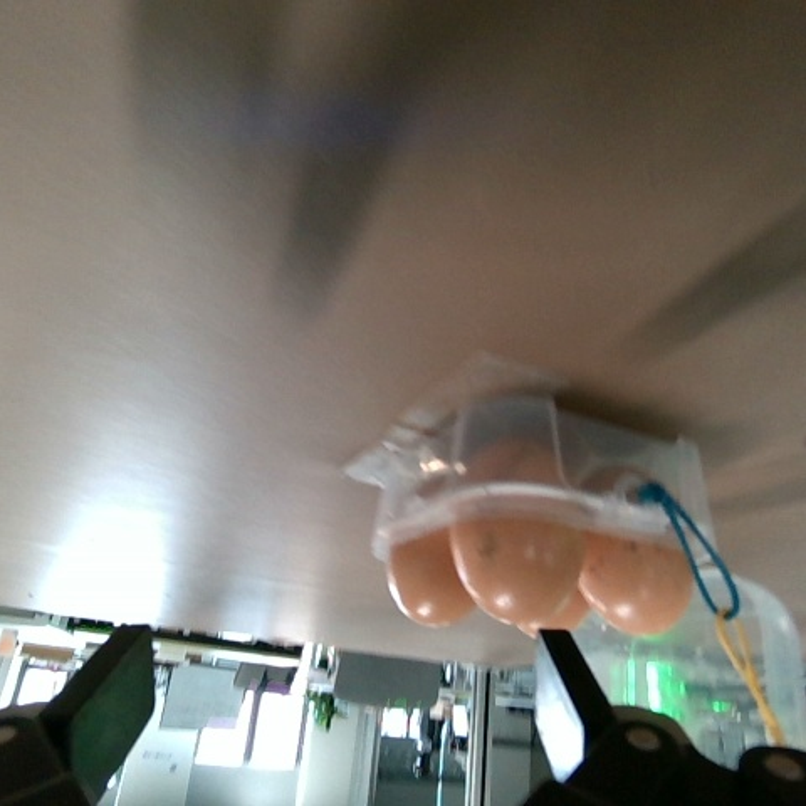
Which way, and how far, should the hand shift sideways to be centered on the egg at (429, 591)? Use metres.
About 0.023 m right, I think.
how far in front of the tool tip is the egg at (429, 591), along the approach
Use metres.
0.058 m along the approach axis.
